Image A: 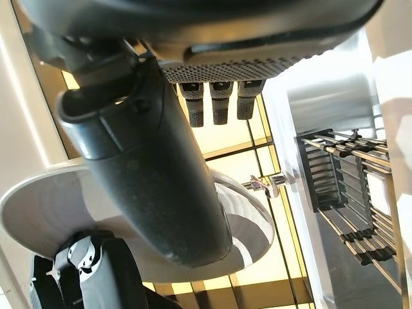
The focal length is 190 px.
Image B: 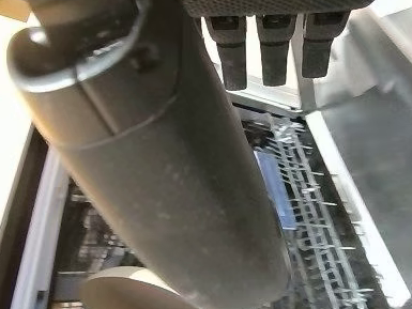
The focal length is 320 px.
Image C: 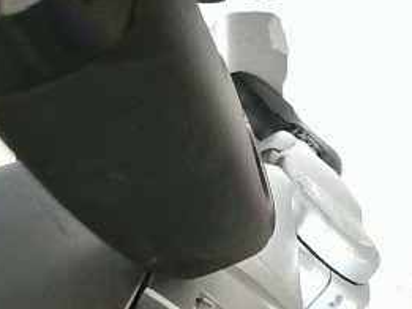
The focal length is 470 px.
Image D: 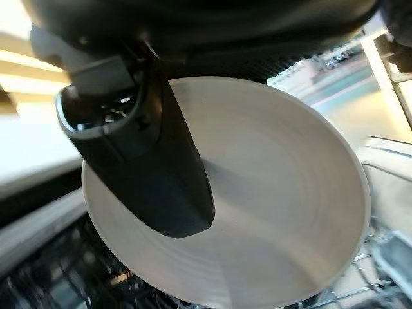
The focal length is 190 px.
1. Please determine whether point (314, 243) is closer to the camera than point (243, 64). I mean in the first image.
no
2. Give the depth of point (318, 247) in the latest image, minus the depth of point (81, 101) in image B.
8 centimetres
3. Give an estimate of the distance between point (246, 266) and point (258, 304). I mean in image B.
2 centimetres
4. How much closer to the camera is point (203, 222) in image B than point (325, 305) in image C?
22 centimetres
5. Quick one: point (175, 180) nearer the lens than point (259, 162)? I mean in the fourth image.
yes
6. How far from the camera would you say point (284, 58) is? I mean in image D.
6 centimetres
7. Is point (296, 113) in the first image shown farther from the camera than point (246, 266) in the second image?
yes
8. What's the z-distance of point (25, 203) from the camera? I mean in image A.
16 centimetres
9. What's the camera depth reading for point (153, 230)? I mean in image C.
9 centimetres
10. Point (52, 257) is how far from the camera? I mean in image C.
9 centimetres
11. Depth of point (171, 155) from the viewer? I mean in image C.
7 centimetres
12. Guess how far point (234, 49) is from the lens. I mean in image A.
5 centimetres
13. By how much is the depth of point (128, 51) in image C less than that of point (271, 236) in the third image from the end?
3 centimetres
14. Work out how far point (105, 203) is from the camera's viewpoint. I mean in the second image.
7 centimetres
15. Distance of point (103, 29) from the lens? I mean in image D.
4 centimetres
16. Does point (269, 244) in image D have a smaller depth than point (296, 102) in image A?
yes
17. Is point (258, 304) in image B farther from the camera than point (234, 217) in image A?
no
